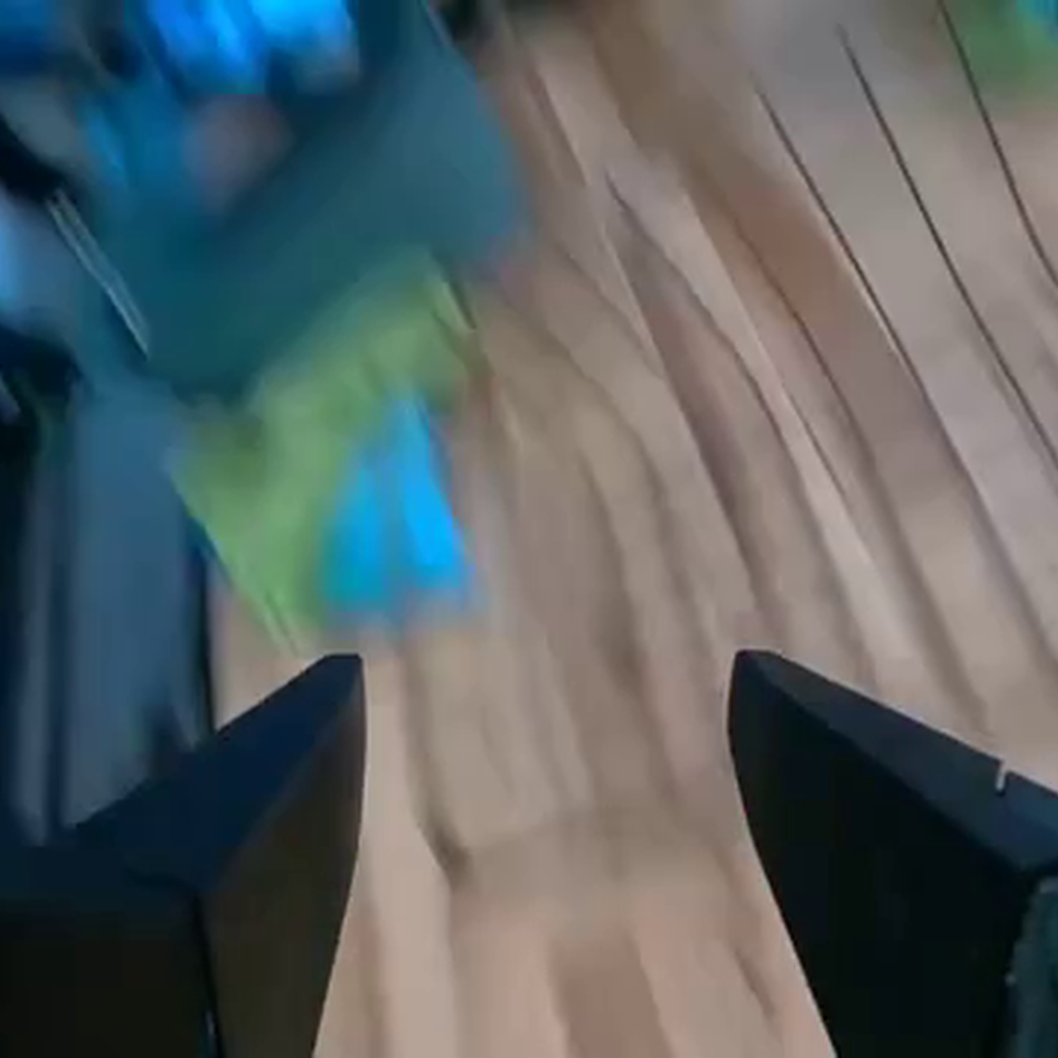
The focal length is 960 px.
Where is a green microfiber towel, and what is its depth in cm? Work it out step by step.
Pixel: (265, 465)
Edges: (229, 578), (406, 259)
Size in the image = sqrt((406 - 229)^2 + (578 - 259)^2) = 365 px
Actual size: about 20.5 cm
Distance from the camera = focal length * actual size / size in the image = 960 * 20.5 / 365 = 53.9 cm
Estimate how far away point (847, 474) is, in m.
0.373
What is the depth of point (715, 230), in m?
0.457
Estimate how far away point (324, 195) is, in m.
0.467
